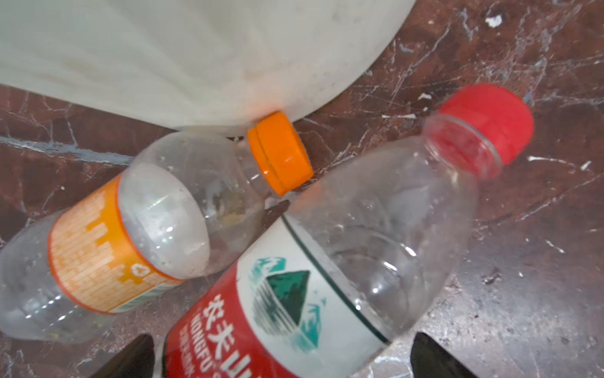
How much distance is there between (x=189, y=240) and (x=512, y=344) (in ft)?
0.516

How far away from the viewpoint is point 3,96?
6.95 inches

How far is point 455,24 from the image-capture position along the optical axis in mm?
136

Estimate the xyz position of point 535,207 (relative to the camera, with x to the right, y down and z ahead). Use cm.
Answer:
(10.8, 0.9, 13.0)

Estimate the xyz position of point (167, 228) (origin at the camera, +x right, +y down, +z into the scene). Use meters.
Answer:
(-0.053, 0.015, 0.096)

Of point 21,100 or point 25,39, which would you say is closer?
point 25,39

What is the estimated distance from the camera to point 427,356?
8.4 centimetres

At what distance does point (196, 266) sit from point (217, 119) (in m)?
0.058

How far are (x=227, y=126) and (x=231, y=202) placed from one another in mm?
33

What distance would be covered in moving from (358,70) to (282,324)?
111 mm

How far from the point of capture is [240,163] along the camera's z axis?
10.6 centimetres

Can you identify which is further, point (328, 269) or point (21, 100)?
point (21, 100)

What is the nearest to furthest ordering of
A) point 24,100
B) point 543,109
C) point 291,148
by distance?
point 291,148, point 543,109, point 24,100

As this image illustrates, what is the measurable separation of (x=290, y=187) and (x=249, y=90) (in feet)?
0.123

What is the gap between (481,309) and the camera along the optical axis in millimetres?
132

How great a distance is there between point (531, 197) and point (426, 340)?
0.090m

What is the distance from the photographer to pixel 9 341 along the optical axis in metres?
0.174

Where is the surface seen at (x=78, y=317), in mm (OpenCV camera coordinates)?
(-100, 53, 105)

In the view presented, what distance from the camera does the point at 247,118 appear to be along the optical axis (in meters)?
0.110

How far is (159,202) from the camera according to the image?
0.097 meters

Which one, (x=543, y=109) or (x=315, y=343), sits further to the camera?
(x=543, y=109)

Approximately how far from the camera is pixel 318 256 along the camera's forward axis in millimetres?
84

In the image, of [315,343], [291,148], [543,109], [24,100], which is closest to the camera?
[315,343]
